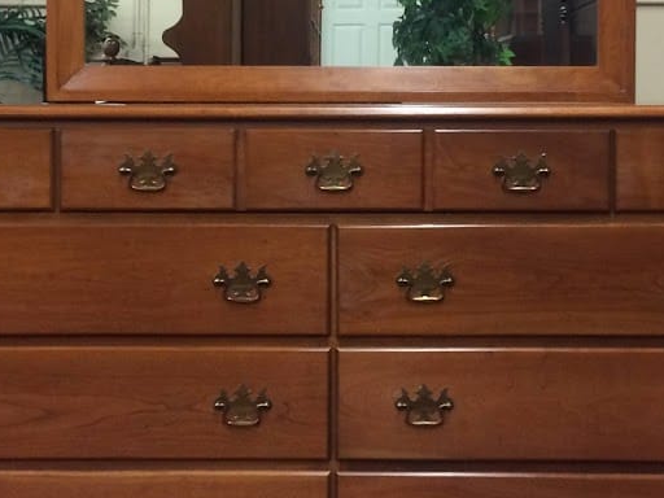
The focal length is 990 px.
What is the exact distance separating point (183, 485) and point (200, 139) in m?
0.65

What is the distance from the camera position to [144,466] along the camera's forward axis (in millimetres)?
1937

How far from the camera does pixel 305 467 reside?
193 cm

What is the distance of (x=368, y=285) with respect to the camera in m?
1.88

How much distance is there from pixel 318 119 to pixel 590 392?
717 mm

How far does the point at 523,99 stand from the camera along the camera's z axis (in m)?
2.04

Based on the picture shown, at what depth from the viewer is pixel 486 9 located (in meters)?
2.05

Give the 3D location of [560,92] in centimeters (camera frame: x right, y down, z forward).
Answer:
(48, -33, 204)

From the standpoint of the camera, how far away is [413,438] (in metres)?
1.91

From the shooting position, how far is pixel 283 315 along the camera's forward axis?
6.21 ft

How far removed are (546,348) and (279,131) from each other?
25.3 inches

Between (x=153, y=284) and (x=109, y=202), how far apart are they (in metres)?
0.17

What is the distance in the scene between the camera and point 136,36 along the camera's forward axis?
6.82ft

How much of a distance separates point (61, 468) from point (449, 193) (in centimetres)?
89

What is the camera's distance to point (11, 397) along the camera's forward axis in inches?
75.5

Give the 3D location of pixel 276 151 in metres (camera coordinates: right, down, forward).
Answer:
(-0.10, -0.19, 1.86)

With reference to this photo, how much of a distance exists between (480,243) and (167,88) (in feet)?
2.37

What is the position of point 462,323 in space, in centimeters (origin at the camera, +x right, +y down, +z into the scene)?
(24, 14, 188)
